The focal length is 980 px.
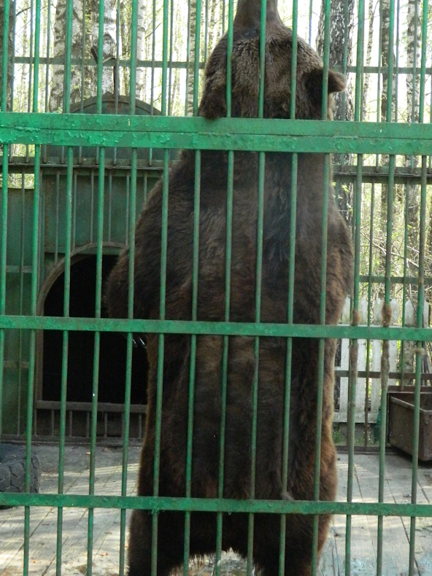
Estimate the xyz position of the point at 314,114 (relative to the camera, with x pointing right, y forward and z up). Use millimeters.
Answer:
(497, 4894, 871)

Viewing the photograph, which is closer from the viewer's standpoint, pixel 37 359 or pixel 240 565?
pixel 240 565

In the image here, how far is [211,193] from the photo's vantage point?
14.7 ft

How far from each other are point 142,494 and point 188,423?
53 cm

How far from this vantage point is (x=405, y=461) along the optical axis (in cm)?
823

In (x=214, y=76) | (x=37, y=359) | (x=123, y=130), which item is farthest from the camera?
(x=37, y=359)

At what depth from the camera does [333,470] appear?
14.4 feet

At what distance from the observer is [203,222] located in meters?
4.42

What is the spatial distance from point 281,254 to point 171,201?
1.95ft

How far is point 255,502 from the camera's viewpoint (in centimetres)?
402

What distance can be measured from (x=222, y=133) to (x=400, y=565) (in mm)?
2743

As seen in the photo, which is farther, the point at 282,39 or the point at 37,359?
the point at 37,359

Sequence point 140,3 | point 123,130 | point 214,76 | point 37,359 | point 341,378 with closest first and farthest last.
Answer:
point 123,130 → point 214,76 → point 37,359 → point 341,378 → point 140,3

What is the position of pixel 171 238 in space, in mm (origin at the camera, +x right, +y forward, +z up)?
(-200, 4472, 228)

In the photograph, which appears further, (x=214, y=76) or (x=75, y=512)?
(x=75, y=512)

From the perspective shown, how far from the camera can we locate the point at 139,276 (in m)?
4.47

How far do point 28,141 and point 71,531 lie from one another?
9.49 feet

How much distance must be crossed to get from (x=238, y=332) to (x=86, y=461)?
4392 millimetres

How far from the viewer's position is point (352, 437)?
3.70 metres

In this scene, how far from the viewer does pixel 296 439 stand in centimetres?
435

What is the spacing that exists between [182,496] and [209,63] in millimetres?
2133

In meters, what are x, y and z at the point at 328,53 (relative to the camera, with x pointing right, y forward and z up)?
(0.45, 3.86, 0.93)

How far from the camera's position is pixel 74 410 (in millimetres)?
8689
